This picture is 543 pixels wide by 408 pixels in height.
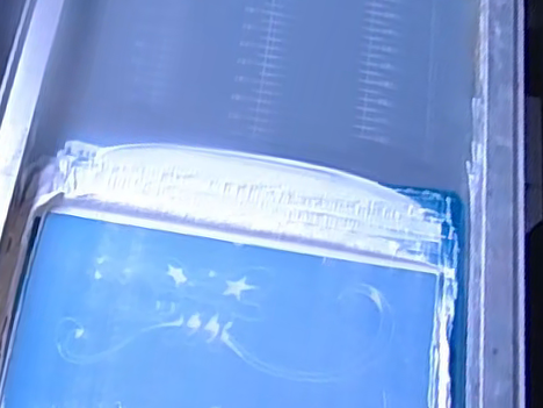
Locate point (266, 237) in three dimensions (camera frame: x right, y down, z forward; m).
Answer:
(-0.006, 0.030, 0.610)

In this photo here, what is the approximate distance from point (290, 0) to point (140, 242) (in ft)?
0.953

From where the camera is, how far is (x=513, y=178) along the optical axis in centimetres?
63.9

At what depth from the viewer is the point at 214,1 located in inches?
27.30

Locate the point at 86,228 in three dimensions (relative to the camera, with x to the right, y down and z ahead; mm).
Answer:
(-161, 21, 590)

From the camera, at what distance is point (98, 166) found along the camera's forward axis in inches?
24.12

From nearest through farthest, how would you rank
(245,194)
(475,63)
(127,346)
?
(127,346), (245,194), (475,63)

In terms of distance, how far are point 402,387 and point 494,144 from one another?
23.3cm

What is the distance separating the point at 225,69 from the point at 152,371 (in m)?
0.289

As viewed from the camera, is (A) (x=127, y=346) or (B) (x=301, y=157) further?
(B) (x=301, y=157)

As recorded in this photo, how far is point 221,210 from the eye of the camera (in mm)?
611

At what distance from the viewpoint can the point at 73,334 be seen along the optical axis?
555 millimetres

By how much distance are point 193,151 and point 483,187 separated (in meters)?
0.254

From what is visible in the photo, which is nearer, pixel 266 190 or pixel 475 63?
pixel 266 190

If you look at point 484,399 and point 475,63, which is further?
point 475,63

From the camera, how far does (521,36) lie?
0.697 meters

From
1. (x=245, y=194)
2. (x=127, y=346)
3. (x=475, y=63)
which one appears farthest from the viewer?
(x=475, y=63)

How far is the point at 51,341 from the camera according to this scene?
54.9 cm

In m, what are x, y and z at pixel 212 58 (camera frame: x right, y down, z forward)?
(-0.057, -0.137, 0.670)

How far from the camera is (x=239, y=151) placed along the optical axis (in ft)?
2.081

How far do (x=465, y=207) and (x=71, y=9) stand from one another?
40.4 centimetres

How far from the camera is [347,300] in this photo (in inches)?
23.70

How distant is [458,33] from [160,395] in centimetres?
45.3
